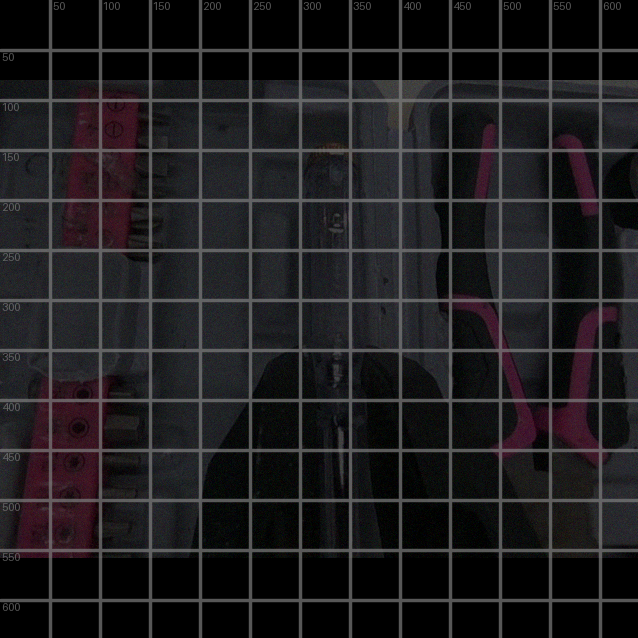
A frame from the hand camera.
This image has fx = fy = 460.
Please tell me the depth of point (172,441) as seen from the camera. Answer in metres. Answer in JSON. {"estimate_m": 0.111}
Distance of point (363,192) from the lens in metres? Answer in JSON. {"estimate_m": 0.118}
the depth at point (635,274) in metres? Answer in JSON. {"estimate_m": 0.134}
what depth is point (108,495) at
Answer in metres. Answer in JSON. {"estimate_m": 0.102}
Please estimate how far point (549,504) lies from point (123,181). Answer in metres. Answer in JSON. {"estimate_m": 0.136}
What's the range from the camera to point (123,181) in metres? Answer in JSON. {"estimate_m": 0.114}
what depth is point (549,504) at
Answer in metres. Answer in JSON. {"estimate_m": 0.117}
